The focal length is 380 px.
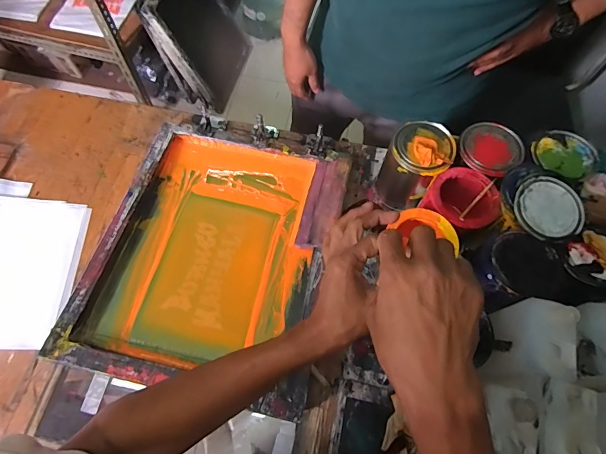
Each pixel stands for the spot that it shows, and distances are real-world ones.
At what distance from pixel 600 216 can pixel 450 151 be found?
0.274 m

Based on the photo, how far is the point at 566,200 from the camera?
1.940 ft

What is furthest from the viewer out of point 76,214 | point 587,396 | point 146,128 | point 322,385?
point 146,128

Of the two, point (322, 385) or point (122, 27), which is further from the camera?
point (122, 27)

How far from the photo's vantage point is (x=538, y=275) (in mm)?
570

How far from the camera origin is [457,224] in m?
0.607

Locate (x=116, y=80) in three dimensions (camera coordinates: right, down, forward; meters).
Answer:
(-0.911, -0.714, 1.814)

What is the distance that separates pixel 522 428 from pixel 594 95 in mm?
1034

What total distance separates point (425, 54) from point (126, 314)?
0.659 m

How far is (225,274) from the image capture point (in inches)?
26.21

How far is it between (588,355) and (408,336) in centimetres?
36.6

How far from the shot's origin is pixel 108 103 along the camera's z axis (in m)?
0.843

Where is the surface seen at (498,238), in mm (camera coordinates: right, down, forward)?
(299, 18, 588)

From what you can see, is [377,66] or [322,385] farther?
[377,66]

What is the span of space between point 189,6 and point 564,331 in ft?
5.937

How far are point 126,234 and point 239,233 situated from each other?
20.3 centimetres

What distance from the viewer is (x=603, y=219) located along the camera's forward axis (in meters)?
0.648

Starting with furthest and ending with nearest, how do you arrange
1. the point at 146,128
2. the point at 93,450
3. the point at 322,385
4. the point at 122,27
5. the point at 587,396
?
the point at 122,27
the point at 146,128
the point at 322,385
the point at 587,396
the point at 93,450

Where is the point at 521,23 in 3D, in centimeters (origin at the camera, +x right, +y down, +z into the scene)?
(33.1, -30.9, 58.5)

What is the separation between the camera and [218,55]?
1853 millimetres

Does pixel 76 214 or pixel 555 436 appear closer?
pixel 555 436

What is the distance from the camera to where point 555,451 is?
436 millimetres

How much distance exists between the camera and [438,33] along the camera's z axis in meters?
0.589
